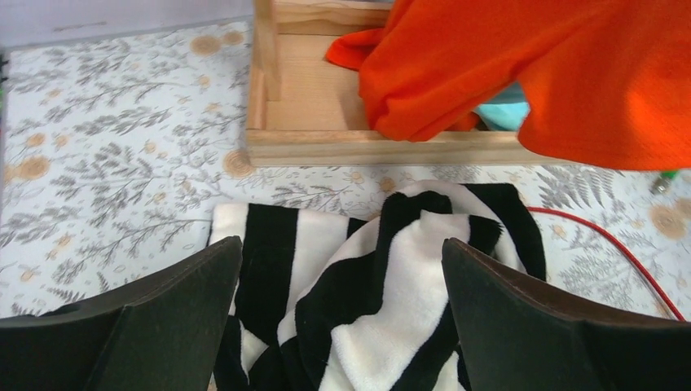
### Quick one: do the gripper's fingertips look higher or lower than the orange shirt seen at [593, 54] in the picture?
Lower.

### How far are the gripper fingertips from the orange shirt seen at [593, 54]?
Roughly 171 mm.

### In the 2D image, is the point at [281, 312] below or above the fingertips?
Below.

